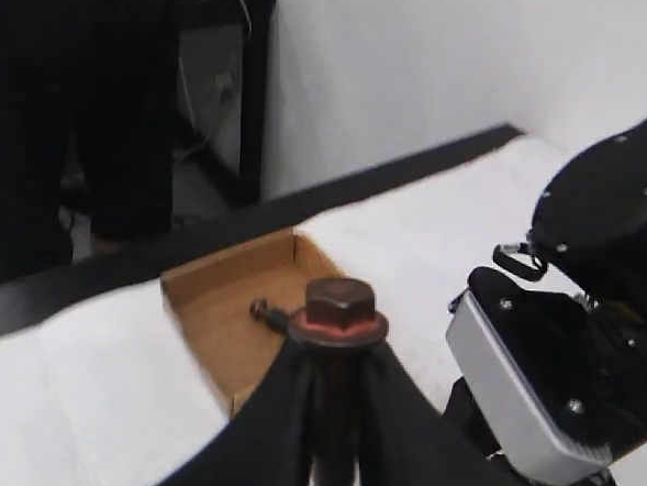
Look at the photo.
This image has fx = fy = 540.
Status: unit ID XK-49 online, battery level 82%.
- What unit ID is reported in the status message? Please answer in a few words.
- Unit ID XK-49.
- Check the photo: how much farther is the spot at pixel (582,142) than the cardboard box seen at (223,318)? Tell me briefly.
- Roughly 0.307 meters.
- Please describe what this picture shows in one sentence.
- The picture shows a rusty hex-head bolt held upright between dark gripper fingers above a white surface, with an open brown box containing a similar item behind it and black-and-silver equipment at the right.
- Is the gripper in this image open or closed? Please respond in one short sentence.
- The gripper appears to be closed on an object.
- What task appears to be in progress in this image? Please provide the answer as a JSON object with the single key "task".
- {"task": "handling a rusty bolt with a gripper near an open brown box"}
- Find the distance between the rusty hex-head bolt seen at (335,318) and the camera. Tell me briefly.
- Around 0.101 meters.
